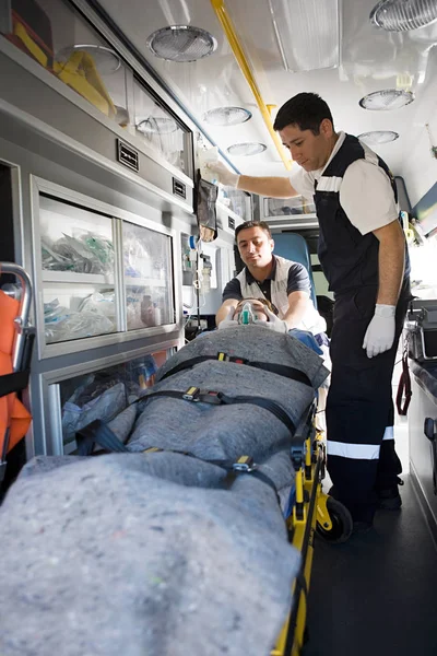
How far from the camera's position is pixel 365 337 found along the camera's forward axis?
2486mm

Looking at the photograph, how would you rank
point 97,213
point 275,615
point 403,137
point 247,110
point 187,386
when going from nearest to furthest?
point 275,615 < point 187,386 < point 97,213 < point 247,110 < point 403,137

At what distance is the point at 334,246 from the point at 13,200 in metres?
1.51

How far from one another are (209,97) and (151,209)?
3.38 feet

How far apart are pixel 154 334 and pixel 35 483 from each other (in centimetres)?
232

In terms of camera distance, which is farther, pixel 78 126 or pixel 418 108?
pixel 418 108

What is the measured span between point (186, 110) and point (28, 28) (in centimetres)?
194

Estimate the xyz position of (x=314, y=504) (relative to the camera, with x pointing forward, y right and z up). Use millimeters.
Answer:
(1929, 351, -647)

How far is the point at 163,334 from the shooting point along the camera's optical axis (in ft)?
11.3

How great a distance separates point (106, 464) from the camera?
927 millimetres

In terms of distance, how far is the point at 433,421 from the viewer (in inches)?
90.0

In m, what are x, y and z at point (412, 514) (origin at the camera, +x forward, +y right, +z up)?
(2.83, 1.04, -1.00)

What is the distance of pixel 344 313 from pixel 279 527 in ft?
5.85

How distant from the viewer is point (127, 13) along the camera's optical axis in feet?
8.43

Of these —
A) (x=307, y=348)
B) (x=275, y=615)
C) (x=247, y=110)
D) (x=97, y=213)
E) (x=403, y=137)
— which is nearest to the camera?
(x=275, y=615)

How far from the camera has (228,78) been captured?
338 centimetres

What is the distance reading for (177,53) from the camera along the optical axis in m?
2.97

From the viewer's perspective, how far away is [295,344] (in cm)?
225

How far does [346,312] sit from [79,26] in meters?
1.81

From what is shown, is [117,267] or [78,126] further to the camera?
[117,267]

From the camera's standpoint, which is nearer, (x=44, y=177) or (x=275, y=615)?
(x=275, y=615)

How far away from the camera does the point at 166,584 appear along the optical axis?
78cm

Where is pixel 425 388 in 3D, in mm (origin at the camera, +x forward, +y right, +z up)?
(2559, 1008, -295)
